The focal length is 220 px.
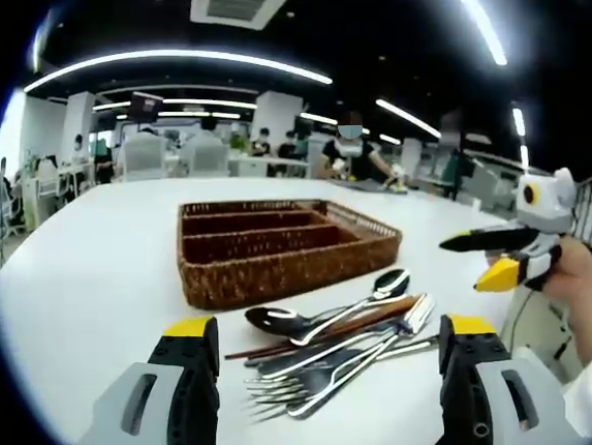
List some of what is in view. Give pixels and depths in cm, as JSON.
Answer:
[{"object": "wicker tray", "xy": [275, 245], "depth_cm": 33.2}]

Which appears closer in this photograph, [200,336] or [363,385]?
[200,336]

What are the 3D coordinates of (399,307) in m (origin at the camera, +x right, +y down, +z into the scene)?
(0.122, 0.103, 0.227)

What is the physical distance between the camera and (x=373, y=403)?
0.388ft

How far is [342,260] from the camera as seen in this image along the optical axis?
28.7 cm

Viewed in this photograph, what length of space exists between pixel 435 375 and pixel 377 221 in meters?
0.310

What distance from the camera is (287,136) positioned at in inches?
152.67

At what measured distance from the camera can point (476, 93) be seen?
200.8cm

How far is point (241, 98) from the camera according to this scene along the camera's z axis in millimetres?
3828

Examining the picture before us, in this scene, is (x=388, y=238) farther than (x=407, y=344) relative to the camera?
Yes

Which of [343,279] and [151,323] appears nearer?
[151,323]

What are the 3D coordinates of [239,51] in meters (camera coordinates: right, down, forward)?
(-0.903, -2.469, 2.395)

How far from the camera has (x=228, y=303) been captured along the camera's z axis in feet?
0.727

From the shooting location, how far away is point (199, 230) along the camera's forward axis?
34.2 cm

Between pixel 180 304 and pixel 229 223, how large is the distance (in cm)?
18.5

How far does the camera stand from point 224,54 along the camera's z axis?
2.338 meters

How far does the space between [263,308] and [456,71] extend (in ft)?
11.338

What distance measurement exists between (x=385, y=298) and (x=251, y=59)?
3.438 m
